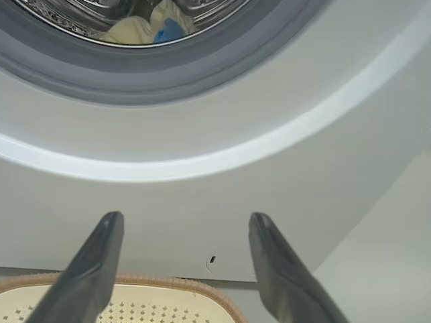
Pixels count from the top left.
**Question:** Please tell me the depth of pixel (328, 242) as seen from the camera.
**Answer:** About 17.3in.

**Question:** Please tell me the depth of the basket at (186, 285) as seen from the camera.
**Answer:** About 13.6in.

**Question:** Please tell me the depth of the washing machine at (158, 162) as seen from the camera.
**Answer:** About 12.8in.

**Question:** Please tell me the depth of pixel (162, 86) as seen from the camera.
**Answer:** About 10.7in.

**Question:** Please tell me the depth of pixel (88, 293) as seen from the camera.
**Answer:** About 3.2in.

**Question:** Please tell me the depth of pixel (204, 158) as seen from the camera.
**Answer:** About 12.8in.

